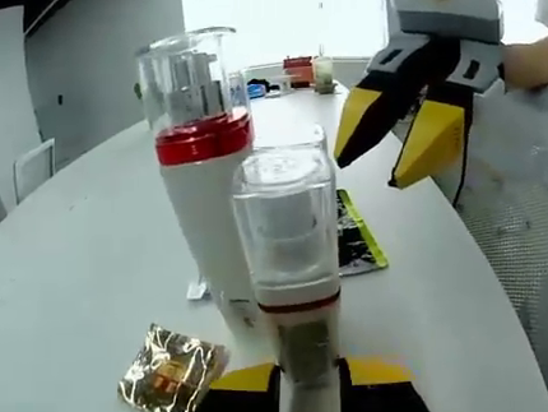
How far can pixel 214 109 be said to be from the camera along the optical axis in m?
0.097

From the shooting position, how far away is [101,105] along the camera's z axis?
2308 millimetres

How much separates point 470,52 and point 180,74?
0.528 ft

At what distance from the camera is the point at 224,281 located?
129mm

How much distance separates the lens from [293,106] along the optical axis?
0.843 metres

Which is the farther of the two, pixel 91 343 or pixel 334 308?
pixel 91 343

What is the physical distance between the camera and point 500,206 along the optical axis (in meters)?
1.152

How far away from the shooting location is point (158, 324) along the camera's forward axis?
0.576 ft

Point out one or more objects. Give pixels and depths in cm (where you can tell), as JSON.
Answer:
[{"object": "smooth matt table", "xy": [59, 301]}, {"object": "white bottles", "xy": [298, 301], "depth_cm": 7.6}, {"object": "crinkled gold foil sachet", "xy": [167, 371], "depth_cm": 13.9}, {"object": "slim bottle", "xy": [288, 250], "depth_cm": 6.9}]

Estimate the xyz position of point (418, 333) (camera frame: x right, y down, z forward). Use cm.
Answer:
(8.9, 7.9, 13.6)

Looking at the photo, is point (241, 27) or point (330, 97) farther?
point (241, 27)

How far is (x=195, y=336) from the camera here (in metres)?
0.164

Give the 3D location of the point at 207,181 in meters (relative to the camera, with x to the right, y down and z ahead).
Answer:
(-0.026, -0.010, 0.101)

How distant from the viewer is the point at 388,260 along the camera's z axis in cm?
19.7

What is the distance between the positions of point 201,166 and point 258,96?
120.5cm

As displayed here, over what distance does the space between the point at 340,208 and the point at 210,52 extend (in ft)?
0.689

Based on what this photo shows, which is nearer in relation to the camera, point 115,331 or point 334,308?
point 334,308

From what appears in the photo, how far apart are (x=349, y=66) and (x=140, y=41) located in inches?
78.36
